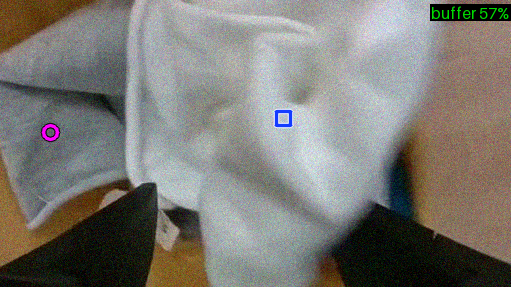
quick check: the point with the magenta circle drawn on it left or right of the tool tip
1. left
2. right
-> 1
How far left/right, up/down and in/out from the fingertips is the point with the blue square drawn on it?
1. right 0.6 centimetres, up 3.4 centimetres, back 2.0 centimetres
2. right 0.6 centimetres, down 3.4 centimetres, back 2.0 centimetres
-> 1
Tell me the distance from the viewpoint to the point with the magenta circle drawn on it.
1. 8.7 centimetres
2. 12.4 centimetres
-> 2
